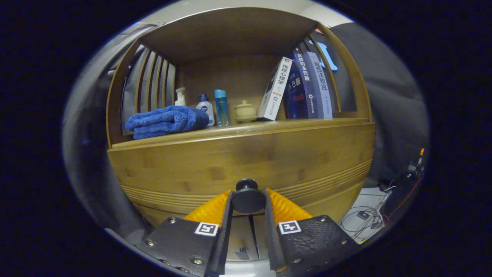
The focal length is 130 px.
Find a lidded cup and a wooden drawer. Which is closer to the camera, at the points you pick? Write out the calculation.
Lidded cup: at (244, 112), depth ≈ 38.0 cm
Wooden drawer: at (246, 161), depth ≈ 15.0 cm
Depths: 15.0 < 38.0
Closer: wooden drawer
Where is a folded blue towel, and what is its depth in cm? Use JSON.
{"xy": [165, 121], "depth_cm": 19.6}
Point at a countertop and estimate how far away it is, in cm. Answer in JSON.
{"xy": [307, 123], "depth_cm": 15.2}
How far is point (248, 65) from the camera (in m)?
0.457
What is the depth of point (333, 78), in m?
0.244
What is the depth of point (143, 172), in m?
0.143
